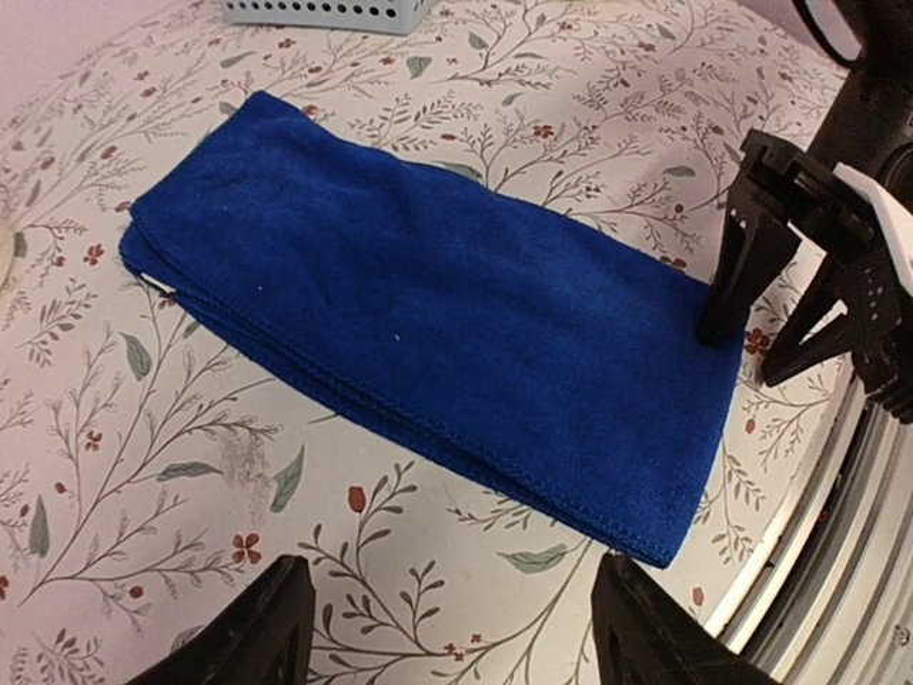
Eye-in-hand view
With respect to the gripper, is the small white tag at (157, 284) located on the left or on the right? Left
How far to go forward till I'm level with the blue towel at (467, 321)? 140 millimetres
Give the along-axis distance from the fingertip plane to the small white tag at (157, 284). 158 millimetres
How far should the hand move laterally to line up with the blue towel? Right by 6 millimetres
